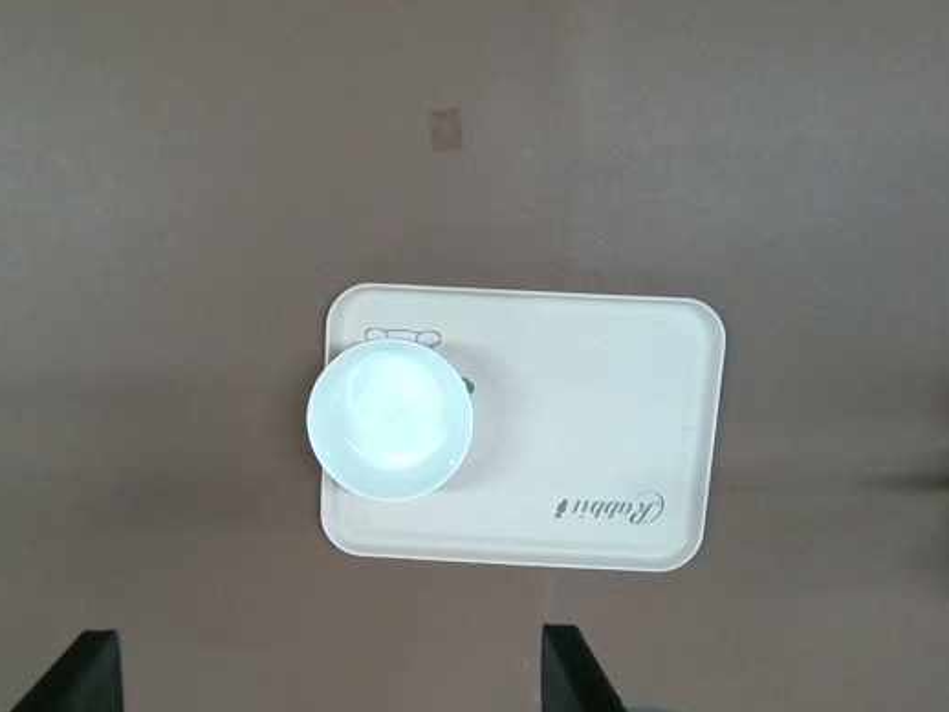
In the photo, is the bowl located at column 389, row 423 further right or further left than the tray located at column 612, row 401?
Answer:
Left.
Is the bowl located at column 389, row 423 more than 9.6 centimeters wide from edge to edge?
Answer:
Yes.
